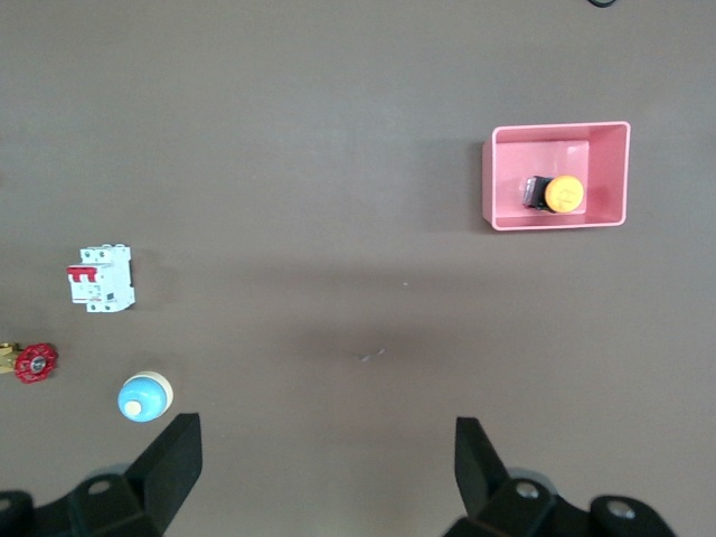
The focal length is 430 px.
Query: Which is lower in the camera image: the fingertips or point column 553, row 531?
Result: In the camera image, point column 553, row 531 appears lower than the fingertips.
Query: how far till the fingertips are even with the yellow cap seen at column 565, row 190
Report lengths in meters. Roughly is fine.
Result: It's 0.30 m.
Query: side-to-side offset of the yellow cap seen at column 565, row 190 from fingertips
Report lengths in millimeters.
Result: It comes to 226 mm to the right.
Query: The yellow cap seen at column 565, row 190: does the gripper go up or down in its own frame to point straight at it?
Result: It's up in the gripper's frame.
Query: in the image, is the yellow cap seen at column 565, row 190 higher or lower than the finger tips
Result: In the image, the yellow cap seen at column 565, row 190 appears higher than the finger tips.
